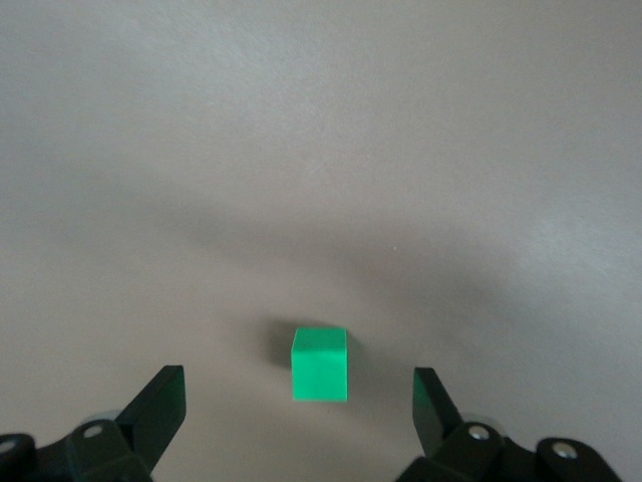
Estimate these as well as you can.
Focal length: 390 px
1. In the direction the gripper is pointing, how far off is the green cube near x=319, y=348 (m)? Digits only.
0.06
